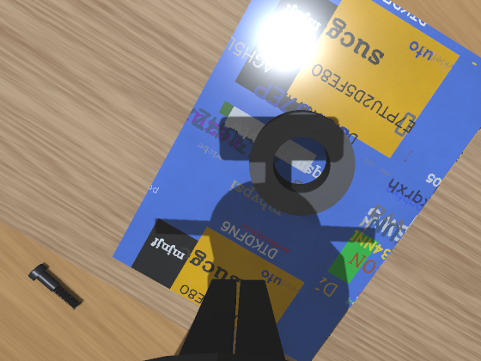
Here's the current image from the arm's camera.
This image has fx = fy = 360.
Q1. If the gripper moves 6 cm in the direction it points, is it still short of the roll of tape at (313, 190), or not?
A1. yes

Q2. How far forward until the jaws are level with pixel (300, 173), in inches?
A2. 4.7 in

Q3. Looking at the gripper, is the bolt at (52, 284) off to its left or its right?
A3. left

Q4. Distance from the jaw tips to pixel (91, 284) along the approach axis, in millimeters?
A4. 162 mm

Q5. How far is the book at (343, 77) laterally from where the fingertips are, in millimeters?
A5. right: 57 mm

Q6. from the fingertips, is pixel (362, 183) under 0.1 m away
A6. no

